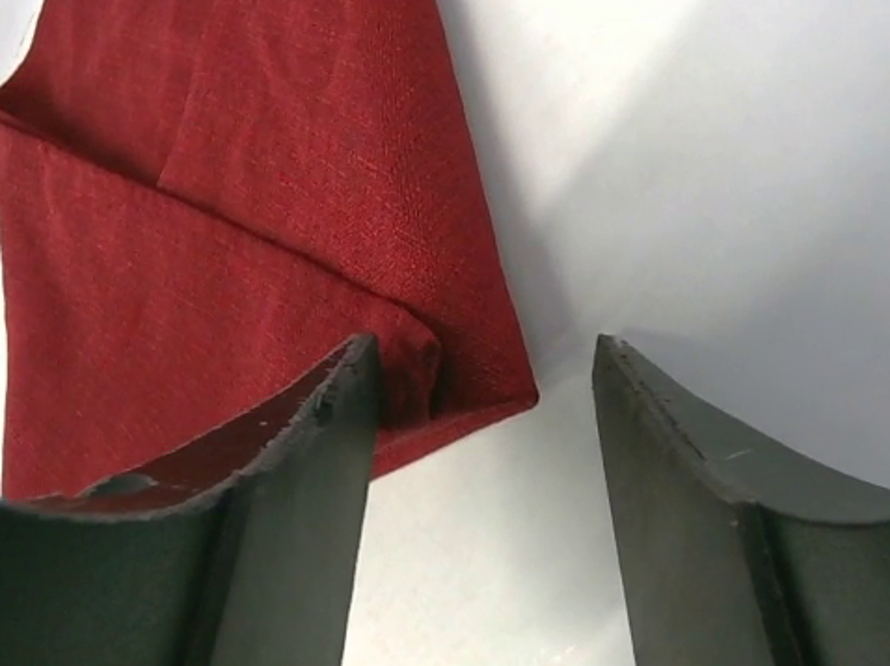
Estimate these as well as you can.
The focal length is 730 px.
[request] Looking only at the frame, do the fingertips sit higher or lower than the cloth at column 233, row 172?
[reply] Lower
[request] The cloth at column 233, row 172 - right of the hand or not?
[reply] No
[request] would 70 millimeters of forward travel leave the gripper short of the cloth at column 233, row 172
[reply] Yes
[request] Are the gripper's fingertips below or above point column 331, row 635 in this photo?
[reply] Above
